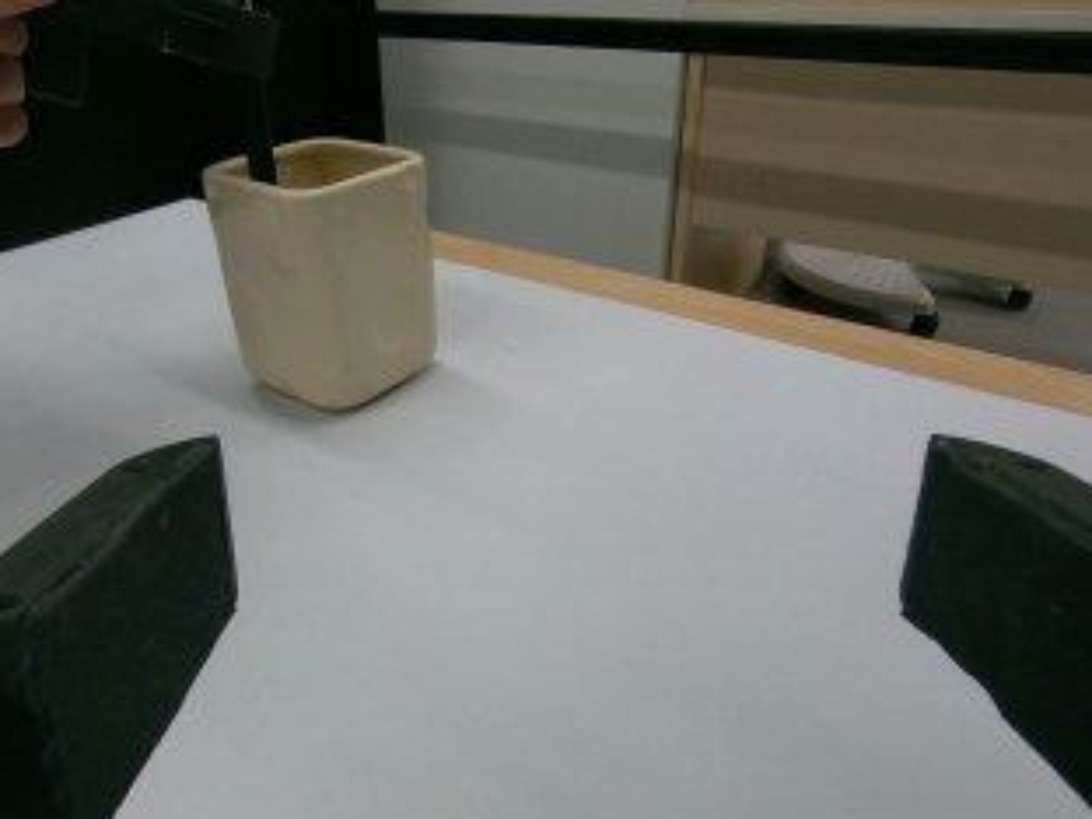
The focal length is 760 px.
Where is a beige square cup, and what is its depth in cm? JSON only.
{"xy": [327, 232], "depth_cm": 30.9}
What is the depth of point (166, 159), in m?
1.258
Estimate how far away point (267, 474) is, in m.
0.322
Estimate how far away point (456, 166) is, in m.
1.783
